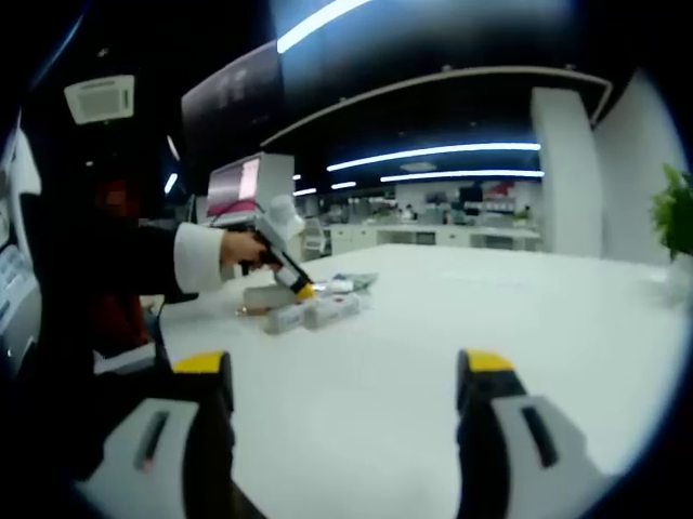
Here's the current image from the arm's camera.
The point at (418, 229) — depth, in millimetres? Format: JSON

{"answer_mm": 2703}

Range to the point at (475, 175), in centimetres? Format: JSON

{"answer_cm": 438.4}

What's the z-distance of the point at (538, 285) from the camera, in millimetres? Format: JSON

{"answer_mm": 390}

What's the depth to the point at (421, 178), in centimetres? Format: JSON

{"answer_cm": 471.8}

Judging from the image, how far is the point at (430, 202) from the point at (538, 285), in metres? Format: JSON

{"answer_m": 4.786}

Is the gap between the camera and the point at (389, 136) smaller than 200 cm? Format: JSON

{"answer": false}

